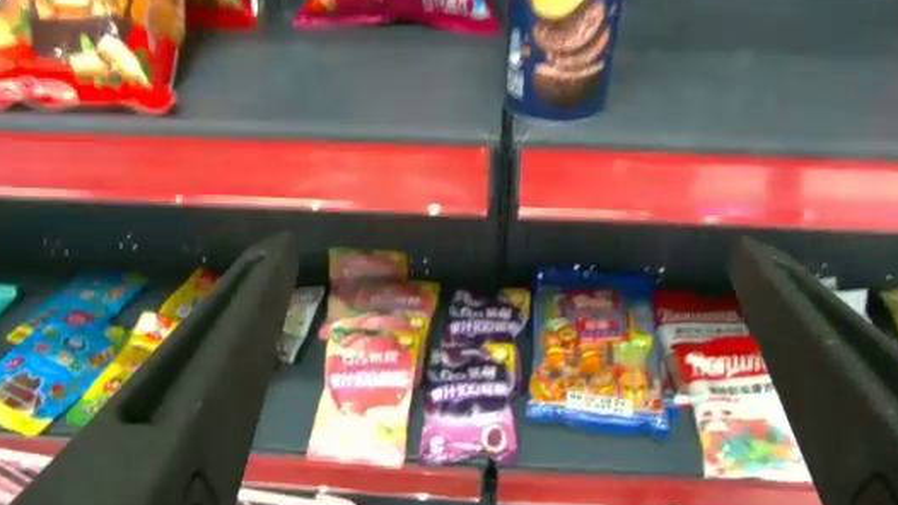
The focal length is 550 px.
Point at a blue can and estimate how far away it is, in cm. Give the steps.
Location: (562, 33)
Edges: (508, 40), (615, 42)
Apparent size = √((615 − 508)² + (42 − 40)²) = 107 px
Actual size ≈ 6.2 cm
Depth = focal length × actual size ÷ apparent size = 550 × 6.2 ÷ 107 = 31.9 cm
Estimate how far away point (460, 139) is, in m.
0.321
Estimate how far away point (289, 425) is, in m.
0.654
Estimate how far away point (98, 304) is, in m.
0.764
